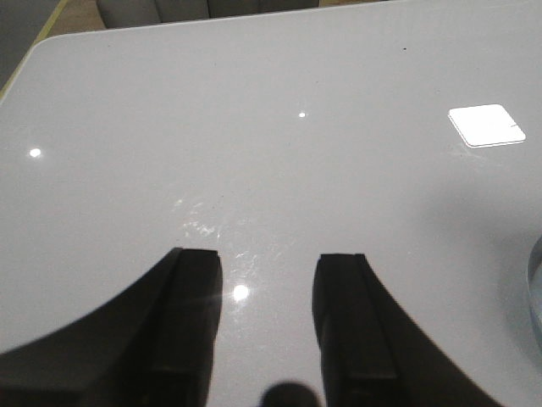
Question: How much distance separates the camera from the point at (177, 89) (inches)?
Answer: The depth is 24.4in.

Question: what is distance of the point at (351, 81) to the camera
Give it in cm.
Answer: That's 60.5cm.

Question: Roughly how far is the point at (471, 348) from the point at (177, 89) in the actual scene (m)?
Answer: ~0.497m

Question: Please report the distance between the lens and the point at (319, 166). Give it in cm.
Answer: Looks like 48.5cm.

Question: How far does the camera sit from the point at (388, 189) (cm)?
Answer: Maybe 45.2cm.

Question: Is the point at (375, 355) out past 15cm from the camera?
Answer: No

